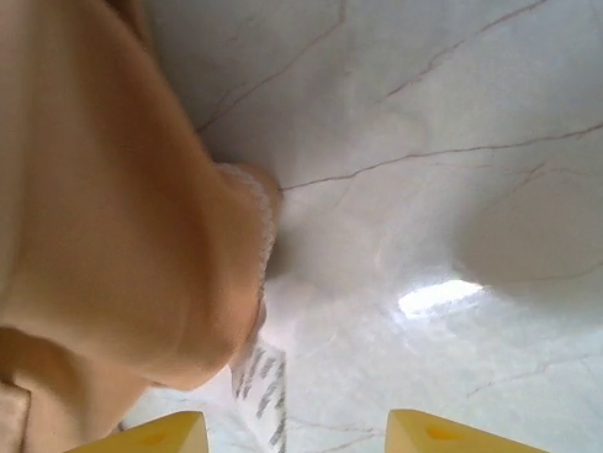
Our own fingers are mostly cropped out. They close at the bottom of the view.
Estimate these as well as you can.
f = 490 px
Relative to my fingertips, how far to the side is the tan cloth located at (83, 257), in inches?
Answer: 1.3 in to the left
